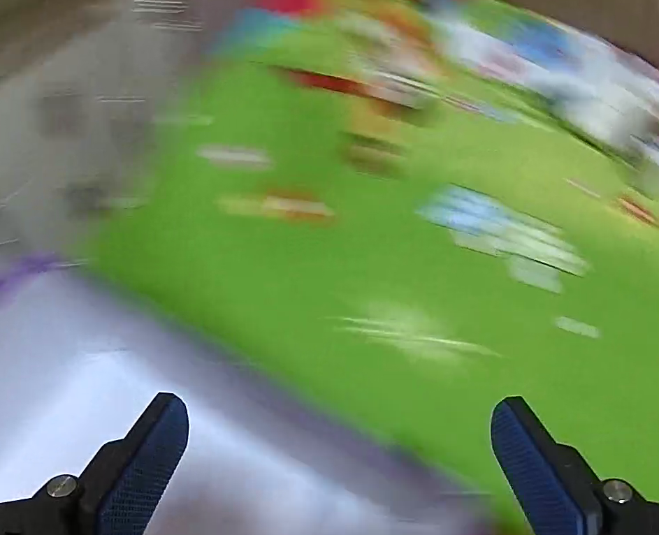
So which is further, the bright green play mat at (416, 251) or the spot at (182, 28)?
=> As for the bright green play mat at (416, 251) and the spot at (182, 28), the farther away is the spot at (182, 28).
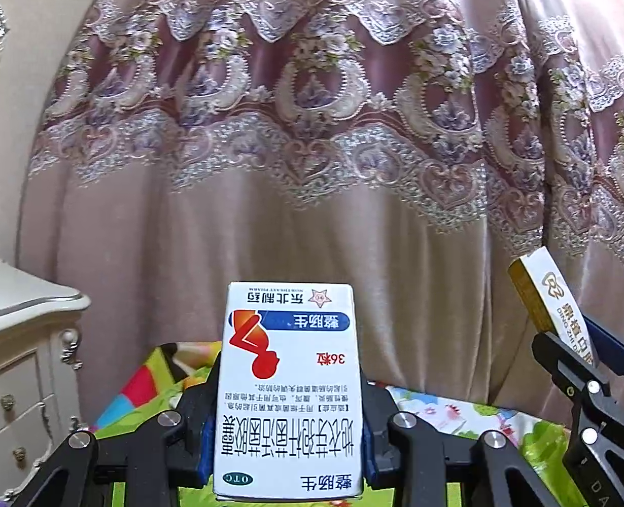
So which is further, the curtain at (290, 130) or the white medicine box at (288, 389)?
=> As for the curtain at (290, 130) and the white medicine box at (288, 389), the farther away is the curtain.
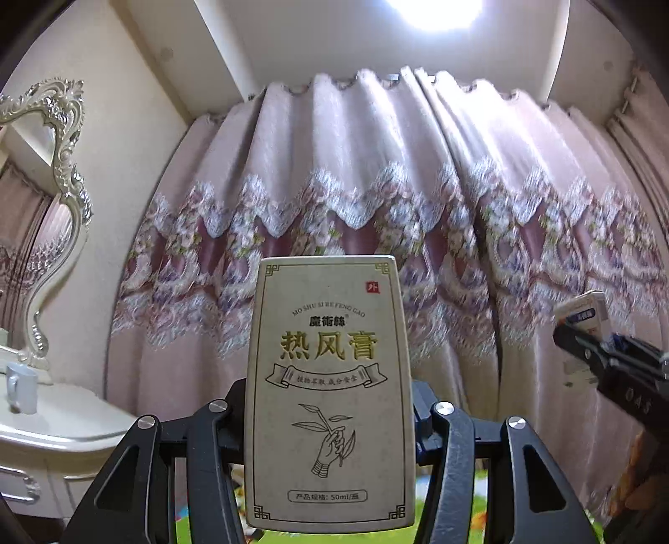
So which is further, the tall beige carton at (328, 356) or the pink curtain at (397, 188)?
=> As for the tall beige carton at (328, 356) and the pink curtain at (397, 188), the farther away is the pink curtain.
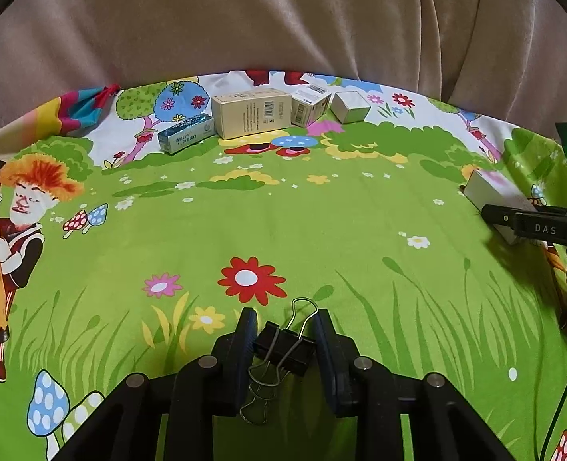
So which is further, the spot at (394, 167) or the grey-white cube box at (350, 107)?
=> As for the spot at (394, 167) and the grey-white cube box at (350, 107), the farther away is the grey-white cube box at (350, 107).
